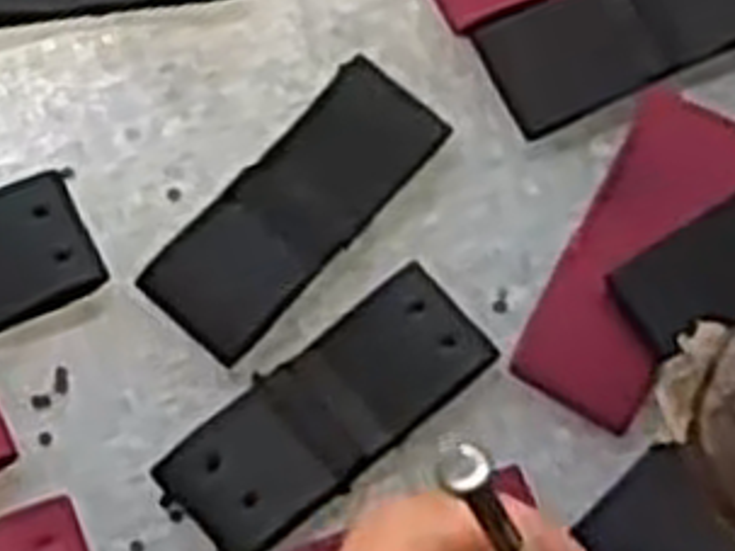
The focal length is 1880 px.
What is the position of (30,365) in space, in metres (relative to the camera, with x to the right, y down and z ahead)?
(-0.064, 0.017, 0.351)

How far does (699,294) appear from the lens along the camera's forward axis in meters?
0.362

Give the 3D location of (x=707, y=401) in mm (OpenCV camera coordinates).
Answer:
(48, 18, 271)

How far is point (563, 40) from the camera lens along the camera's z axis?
38.2cm

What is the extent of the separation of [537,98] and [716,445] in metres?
0.126

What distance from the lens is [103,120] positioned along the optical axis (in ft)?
1.215

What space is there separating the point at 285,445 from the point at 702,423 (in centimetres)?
10.3

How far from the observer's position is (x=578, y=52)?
0.382 meters

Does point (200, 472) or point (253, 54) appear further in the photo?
point (253, 54)

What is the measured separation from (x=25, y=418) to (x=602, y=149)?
127mm

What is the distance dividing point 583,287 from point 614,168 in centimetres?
2.8

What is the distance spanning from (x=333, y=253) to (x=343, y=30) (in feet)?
0.165

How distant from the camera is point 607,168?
37.9 cm

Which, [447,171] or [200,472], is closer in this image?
[200,472]

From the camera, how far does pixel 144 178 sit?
36.8cm

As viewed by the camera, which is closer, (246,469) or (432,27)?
(246,469)

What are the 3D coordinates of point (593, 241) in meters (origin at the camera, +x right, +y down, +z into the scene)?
(0.044, -0.007, 0.368)

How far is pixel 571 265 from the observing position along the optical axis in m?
0.367

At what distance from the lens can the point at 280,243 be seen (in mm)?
362

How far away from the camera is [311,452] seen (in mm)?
351
